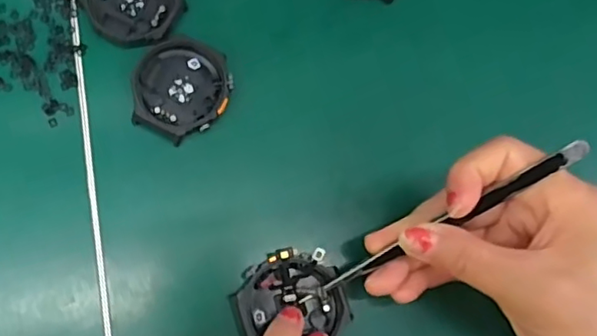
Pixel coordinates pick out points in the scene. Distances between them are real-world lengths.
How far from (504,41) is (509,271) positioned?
24.68 inches

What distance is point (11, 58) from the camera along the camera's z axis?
0.288 m

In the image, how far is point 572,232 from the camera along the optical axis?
0.256 metres

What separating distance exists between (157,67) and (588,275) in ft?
0.696

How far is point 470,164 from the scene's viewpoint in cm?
26.2

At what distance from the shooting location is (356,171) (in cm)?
97.9

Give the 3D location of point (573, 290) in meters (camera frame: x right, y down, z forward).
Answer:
(0.102, 0.048, 0.249)

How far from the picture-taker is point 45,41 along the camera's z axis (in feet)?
0.965

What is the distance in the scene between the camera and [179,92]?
0.301 metres

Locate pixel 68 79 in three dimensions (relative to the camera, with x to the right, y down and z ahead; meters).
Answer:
(-0.122, -0.047, 0.292)

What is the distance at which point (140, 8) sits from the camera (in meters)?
0.309

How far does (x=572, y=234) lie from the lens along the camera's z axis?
256mm

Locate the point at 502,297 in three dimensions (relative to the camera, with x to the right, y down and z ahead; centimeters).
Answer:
(7.8, 5.2, 25.5)

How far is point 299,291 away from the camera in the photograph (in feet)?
0.932
